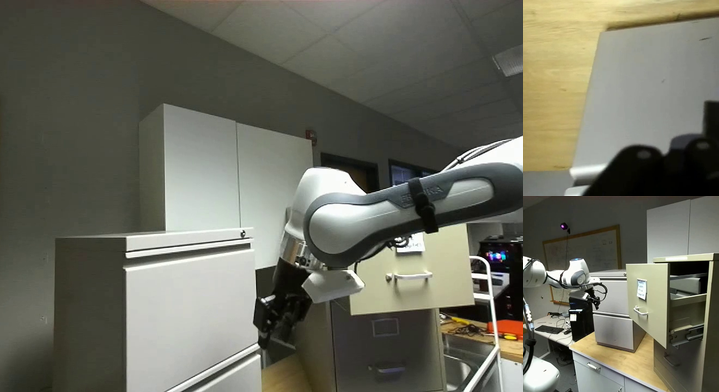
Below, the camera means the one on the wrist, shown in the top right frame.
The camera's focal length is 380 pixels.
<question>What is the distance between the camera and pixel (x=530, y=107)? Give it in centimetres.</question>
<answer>68.0cm.</answer>
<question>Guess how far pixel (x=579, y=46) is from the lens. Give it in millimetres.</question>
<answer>592mm.</answer>
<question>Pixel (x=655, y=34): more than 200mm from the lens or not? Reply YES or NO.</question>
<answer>YES.</answer>
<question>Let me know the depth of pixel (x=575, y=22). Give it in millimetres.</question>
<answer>567mm.</answer>
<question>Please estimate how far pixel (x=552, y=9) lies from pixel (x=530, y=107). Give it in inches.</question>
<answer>7.5in.</answer>
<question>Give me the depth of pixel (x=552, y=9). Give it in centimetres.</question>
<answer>55.9cm.</answer>
